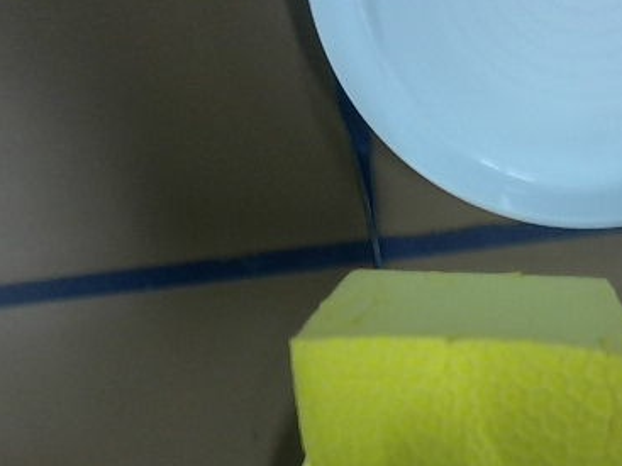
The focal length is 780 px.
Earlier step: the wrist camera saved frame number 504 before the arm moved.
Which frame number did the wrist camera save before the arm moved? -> The wrist camera saved frame number 504.
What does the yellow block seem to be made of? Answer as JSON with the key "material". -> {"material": "foam or sponge"}
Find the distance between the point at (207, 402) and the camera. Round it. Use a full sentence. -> From the lens, the point at (207, 402) is about 34 cm away.
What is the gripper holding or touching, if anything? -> Can't tell; no gripper fingers are clearly visible
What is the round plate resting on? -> The plate is on a brownish surface marked with dark blue lines.
